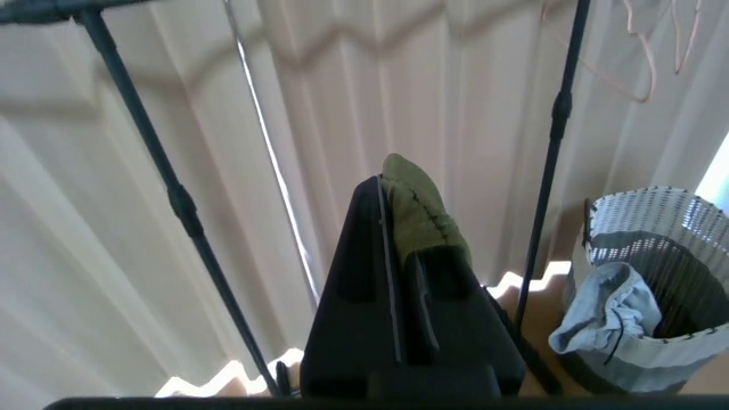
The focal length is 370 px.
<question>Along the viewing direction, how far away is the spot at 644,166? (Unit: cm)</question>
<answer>114.2 centimetres</answer>
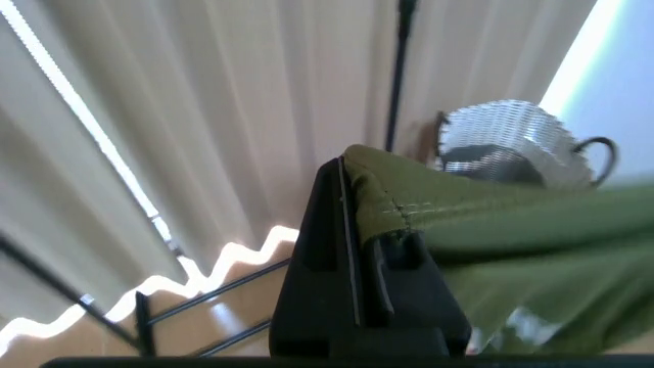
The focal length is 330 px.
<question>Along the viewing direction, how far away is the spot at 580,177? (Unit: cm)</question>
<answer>75.5 centimetres</answer>
